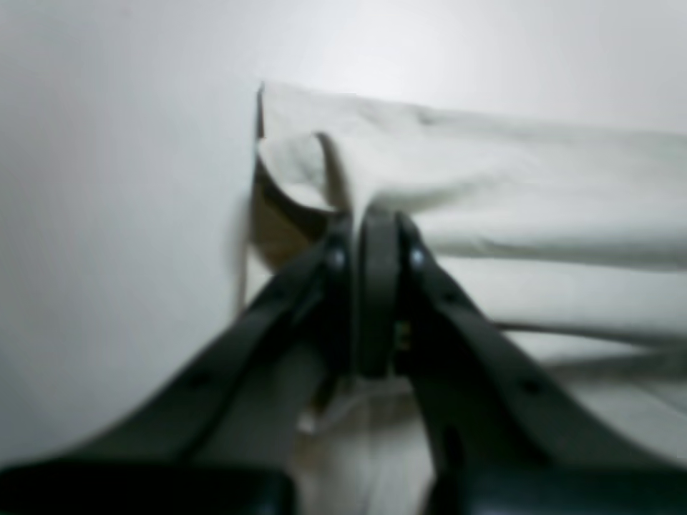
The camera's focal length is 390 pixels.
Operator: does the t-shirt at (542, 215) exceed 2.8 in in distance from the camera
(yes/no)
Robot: Yes.
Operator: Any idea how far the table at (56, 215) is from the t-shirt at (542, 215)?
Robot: About 211 mm.
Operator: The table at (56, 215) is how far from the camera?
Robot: About 169 mm.
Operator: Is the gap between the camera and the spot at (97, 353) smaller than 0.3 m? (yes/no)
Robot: Yes.
